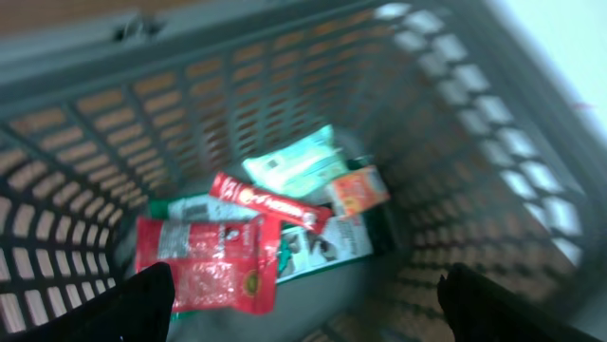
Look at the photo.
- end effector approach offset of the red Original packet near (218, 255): 0.198 m
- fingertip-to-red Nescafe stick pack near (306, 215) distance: 0.279 m
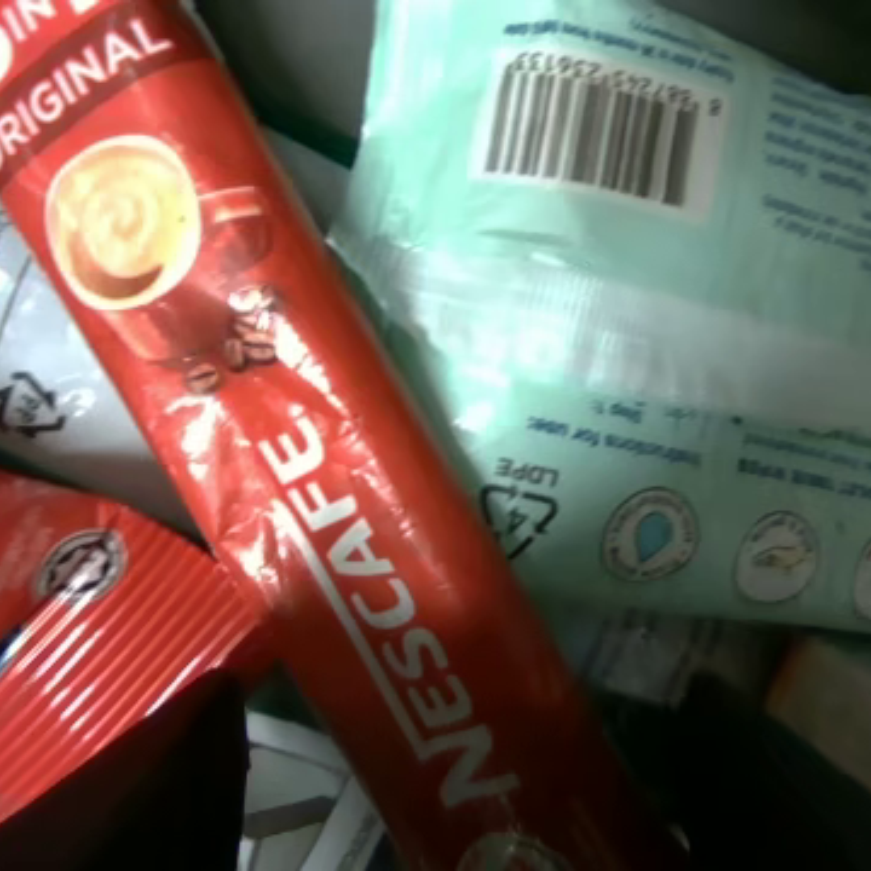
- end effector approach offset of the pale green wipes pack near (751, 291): 0.022 m
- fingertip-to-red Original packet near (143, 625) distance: 0.037 m
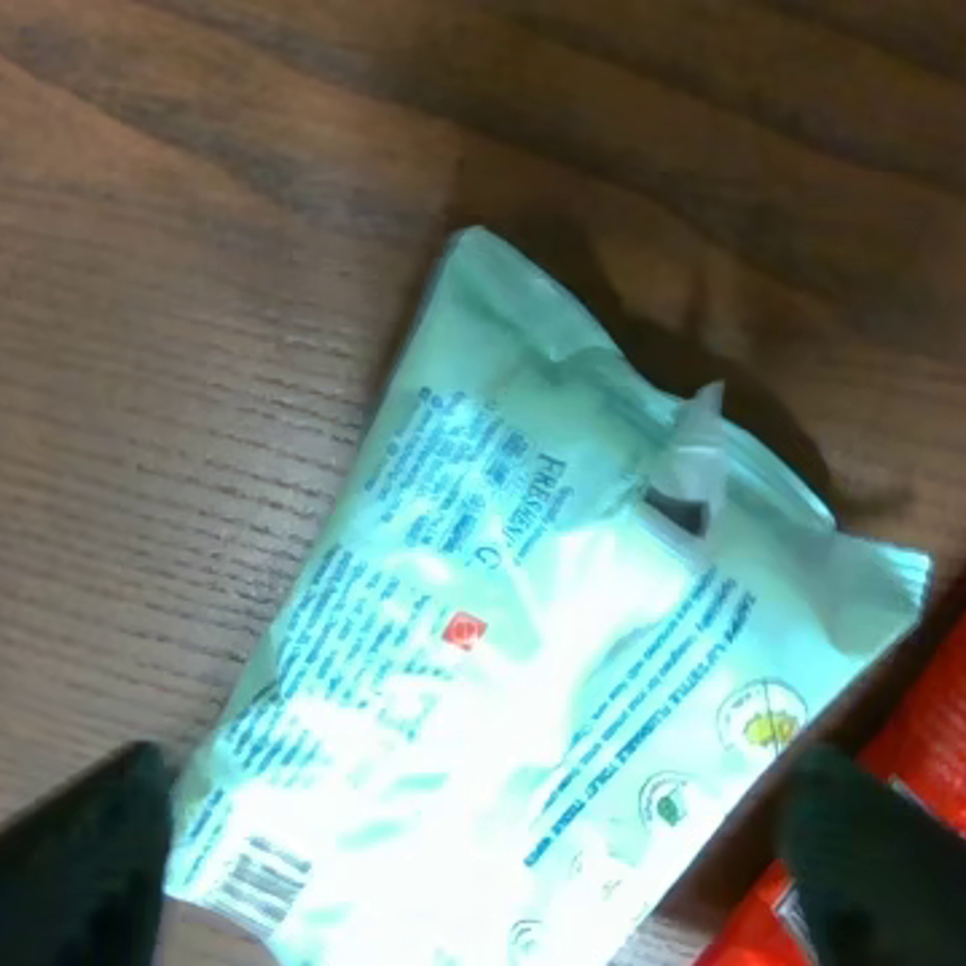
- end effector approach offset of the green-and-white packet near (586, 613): 0.028 m
